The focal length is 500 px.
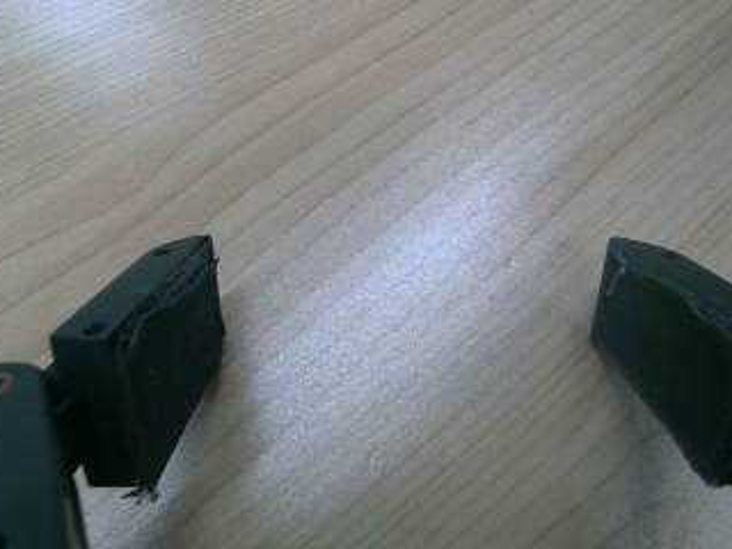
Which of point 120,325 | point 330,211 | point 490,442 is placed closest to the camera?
point 120,325

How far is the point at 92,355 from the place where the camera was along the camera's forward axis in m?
0.064

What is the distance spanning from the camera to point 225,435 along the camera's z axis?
97 mm

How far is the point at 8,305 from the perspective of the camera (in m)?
0.108

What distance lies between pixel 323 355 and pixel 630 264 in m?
0.060

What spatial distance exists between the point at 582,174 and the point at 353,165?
5.7cm

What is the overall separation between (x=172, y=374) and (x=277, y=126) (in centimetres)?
7.4

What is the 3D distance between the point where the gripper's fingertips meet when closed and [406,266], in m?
0.005

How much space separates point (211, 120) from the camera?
0.426 ft

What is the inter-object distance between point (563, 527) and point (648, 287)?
49 millimetres

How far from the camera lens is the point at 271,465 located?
9.5cm

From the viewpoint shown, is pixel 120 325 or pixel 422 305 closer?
pixel 120 325

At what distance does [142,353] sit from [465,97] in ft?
0.342

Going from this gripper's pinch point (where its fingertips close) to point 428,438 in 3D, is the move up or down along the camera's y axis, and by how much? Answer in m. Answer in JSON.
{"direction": "down", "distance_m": 0.030}

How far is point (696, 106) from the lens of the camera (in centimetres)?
13.2

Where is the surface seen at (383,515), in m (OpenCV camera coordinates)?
(0.003, 0.044, 0.091)

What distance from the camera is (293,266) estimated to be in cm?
11.2

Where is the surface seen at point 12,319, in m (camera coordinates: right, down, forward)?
(-0.075, 0.010, 0.107)

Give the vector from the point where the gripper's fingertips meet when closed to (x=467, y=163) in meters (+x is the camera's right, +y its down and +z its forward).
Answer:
(0.013, -0.030, 0.013)

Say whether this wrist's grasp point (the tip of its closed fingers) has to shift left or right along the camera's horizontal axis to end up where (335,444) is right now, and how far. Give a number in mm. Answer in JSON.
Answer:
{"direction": "left", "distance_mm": 18}

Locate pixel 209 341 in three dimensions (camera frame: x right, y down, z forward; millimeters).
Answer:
(-28, 12, 91)

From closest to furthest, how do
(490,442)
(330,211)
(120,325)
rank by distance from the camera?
(120,325), (490,442), (330,211)

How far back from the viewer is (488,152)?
125mm

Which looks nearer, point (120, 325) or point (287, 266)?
point (120, 325)

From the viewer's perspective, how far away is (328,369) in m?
0.102

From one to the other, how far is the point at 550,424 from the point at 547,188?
56 millimetres
